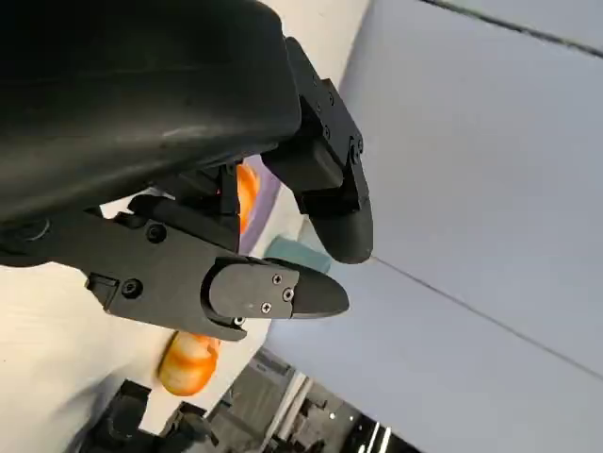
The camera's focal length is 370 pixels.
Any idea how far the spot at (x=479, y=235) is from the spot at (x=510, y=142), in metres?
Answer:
0.14 meters
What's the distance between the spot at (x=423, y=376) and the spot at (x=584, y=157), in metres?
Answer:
0.43 meters
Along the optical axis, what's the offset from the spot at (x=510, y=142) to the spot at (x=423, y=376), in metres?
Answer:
0.17 meters
